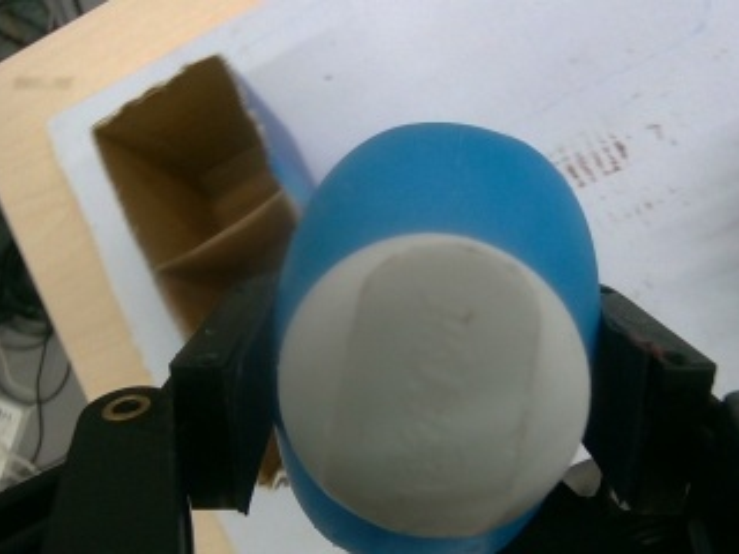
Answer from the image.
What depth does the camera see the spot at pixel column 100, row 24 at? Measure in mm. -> 498 mm.
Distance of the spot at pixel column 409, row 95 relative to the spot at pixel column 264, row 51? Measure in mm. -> 144 mm.
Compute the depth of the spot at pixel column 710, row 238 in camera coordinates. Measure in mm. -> 426 mm.
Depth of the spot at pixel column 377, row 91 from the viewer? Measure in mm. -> 456 mm.
